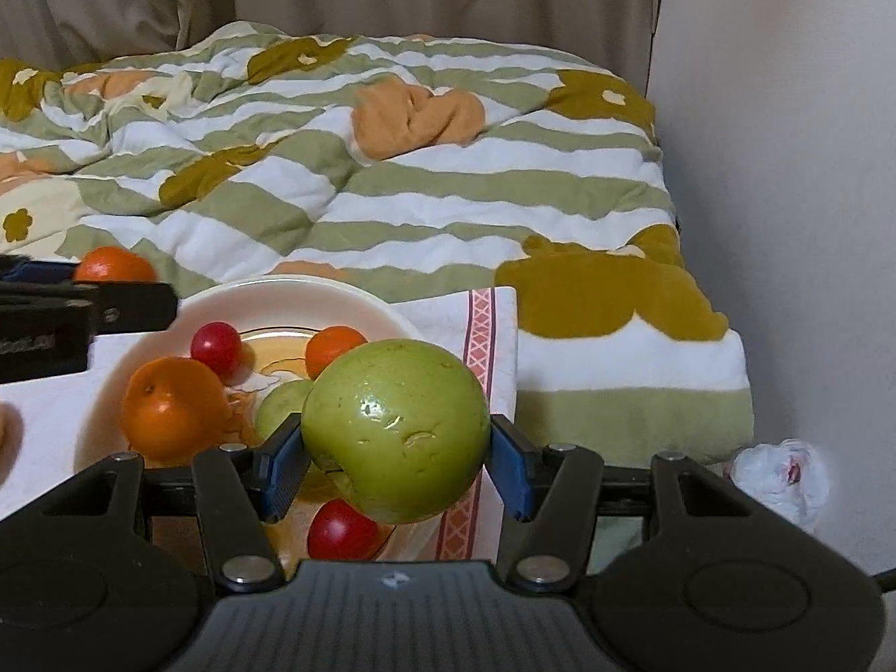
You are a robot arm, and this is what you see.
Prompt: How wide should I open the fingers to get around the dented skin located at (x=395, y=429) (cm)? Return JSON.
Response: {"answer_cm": 4.4}

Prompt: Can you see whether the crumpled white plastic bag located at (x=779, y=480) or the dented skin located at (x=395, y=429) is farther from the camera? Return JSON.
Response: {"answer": "crumpled white plastic bag"}

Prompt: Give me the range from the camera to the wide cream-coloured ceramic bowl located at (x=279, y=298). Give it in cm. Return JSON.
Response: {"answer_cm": 29.2}

